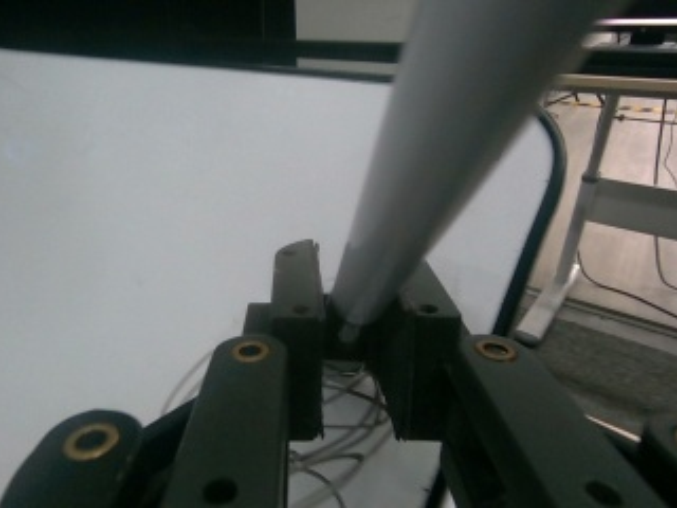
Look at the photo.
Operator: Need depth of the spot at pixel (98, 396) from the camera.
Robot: 14.7 centimetres
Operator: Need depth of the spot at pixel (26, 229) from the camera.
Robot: 20.3 centimetres
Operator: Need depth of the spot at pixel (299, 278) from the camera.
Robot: 9.2 centimetres
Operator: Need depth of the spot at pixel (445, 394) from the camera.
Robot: 7.9 centimetres
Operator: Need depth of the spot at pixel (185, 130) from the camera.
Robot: 19.1 centimetres
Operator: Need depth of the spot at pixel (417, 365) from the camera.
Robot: 7.8 centimetres
